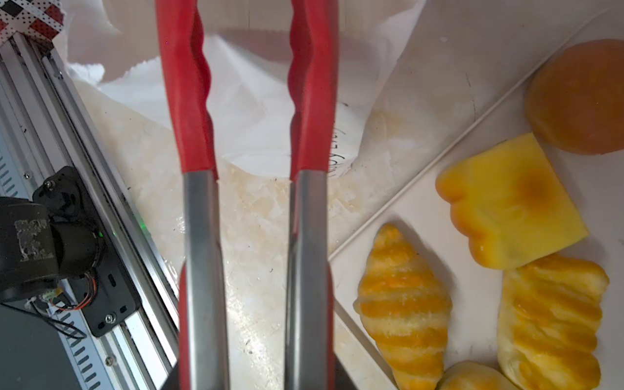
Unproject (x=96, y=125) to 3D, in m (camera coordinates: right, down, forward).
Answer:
(-0.284, -0.086, 0.389)

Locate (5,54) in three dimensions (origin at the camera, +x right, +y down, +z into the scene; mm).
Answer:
(-445, -191, 402)

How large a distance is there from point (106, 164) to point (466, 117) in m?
0.418

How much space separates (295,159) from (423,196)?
0.995 ft

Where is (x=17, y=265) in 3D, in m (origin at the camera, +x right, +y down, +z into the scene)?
(-0.251, 0.057, 0.242)

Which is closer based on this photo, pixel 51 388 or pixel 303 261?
pixel 303 261

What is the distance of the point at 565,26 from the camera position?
1.197 feet

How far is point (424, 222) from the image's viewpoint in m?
0.356

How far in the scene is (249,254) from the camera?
366 millimetres

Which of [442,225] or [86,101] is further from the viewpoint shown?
[86,101]

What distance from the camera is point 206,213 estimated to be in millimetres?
70

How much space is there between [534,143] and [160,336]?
16.14 inches

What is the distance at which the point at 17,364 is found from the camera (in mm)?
368

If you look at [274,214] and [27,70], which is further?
[27,70]

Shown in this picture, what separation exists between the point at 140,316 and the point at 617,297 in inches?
18.51

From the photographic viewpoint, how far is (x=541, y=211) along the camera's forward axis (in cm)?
30.6

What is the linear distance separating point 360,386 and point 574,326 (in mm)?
184

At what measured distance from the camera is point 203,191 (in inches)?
2.74

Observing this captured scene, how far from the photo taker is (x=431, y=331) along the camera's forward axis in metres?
0.311

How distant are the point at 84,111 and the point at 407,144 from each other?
0.405m

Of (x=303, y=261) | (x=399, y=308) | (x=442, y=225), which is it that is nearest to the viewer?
(x=303, y=261)

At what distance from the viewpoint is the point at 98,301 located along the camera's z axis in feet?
1.180

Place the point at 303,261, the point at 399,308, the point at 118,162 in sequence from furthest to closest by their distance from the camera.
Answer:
the point at 118,162 → the point at 399,308 → the point at 303,261
